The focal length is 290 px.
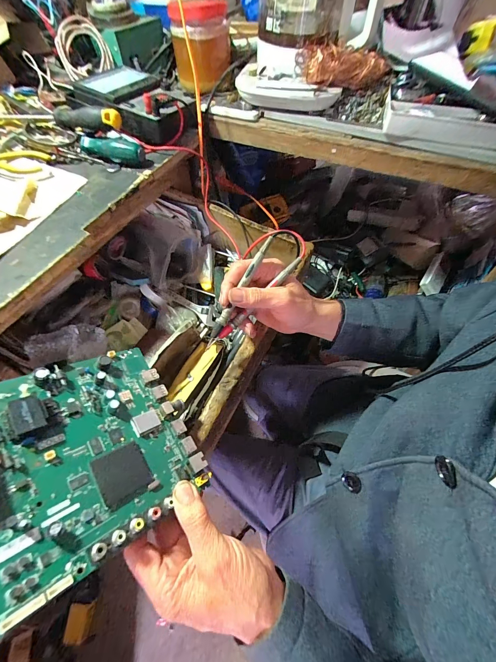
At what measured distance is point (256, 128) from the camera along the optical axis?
475 millimetres

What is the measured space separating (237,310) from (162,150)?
297 millimetres

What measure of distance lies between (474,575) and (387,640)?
18.9 cm

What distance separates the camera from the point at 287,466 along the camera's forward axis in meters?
0.47

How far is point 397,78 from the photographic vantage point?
444 mm

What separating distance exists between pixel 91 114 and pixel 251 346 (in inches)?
15.57

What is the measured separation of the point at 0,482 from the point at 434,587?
309 mm

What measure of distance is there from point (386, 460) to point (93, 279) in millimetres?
494

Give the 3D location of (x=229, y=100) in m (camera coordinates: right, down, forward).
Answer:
(-0.031, -0.396, 0.496)

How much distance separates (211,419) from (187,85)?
1.858 ft

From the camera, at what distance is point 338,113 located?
1.464 ft

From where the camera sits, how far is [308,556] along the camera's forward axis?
0.40m

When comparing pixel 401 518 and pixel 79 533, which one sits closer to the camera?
pixel 79 533

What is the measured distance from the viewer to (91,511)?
226mm

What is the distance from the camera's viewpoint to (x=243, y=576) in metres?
0.22

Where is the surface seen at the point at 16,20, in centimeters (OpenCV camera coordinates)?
(-38.5, -51.7, 48.0)

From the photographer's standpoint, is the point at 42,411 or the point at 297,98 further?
the point at 297,98

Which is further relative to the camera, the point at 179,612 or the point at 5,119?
the point at 5,119

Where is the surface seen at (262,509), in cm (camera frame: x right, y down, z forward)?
(2.4, 28.8, 46.5)

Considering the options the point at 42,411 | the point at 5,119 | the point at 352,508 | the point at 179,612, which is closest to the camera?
the point at 179,612

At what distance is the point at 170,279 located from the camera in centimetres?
50.9

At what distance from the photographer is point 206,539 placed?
22.2cm

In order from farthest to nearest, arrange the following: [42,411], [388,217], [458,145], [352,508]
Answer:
[388,217] → [458,145] → [352,508] → [42,411]
